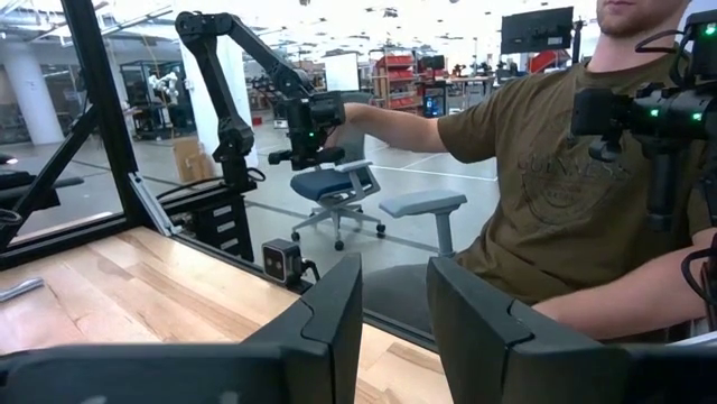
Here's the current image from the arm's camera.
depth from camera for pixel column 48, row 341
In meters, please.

0.405 m

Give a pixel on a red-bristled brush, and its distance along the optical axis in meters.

Red-bristled brush not found

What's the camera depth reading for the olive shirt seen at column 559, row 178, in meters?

0.529 m

